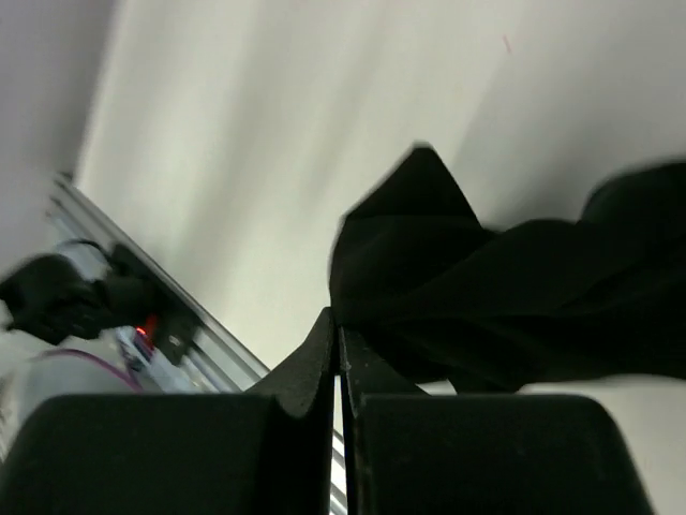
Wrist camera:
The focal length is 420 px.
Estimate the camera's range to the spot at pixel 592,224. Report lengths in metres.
I'd say 0.260 m.
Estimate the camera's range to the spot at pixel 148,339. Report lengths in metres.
I'd say 0.535 m.
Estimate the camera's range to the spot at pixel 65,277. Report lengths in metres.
I'd say 0.436 m.
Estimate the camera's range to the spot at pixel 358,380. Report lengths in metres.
I'd say 0.085 m.
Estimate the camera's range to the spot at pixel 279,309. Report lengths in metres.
I'd say 0.431 m.
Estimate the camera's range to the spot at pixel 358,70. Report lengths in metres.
I'd say 0.383 m.
